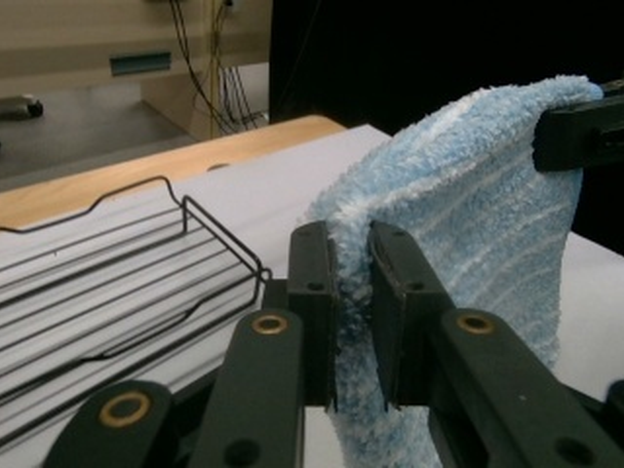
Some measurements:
how far is point (297, 305) from point (233, 272) in real life
Give it in cm. Digits only.
30.0
Which one is farther, camera-wise: point (36, 67) or point (467, 277)?
point (36, 67)
From the camera, how far is point (233, 272) in cm? Digits only.
36.9
Which is nearest the camera out of point (480, 145) and point (297, 305)?
point (297, 305)
distance from camera to point (568, 176) in cm? Digits only.
17.2
